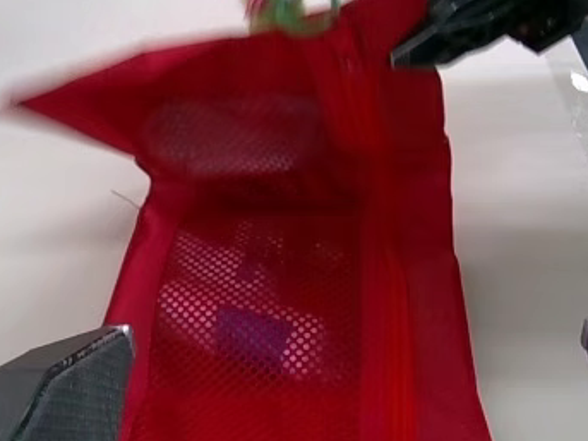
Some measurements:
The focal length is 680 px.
The scene depth at pixel (264, 345) is 29.4 centimetres.
The z-distance from the camera to pixel (429, 2) is 28.4 centimetres.
The distance between the camera and pixel (156, 108) comes out to 31.7 centimetres.
The range from the camera to pixel (81, 253) is 35.8 centimetres.
